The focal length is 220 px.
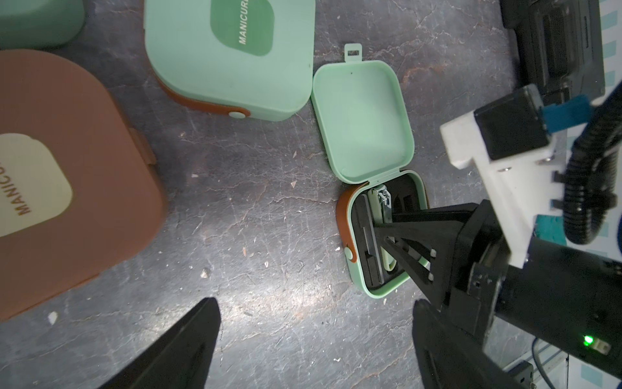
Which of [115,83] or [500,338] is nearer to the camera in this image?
[115,83]

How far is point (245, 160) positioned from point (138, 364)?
0.431 feet

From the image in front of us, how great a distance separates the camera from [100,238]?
114 mm

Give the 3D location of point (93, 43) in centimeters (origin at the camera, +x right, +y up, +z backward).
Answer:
(-13.4, 8.3, -13.2)

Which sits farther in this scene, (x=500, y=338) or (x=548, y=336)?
(x=500, y=338)

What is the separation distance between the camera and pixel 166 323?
15.1 centimetres

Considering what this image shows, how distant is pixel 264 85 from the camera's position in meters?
0.152

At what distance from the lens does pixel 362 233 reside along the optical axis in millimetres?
211

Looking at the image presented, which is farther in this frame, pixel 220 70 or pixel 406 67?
pixel 406 67

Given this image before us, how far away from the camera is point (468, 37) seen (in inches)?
12.14

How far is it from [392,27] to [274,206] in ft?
0.742

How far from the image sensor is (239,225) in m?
0.172

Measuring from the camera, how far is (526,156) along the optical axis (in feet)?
0.385

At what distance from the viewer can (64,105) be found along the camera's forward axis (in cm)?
10.7

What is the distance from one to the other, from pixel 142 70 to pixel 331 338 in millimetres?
256

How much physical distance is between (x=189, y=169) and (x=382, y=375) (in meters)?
0.280

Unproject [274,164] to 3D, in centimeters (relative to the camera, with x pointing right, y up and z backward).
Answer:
(-3.2, 2.0, -18.4)

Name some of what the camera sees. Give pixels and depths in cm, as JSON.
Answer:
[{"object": "brown case", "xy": [67, 188], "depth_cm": 10.8}, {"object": "closed mint case", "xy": [228, 61], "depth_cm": 14.1}]
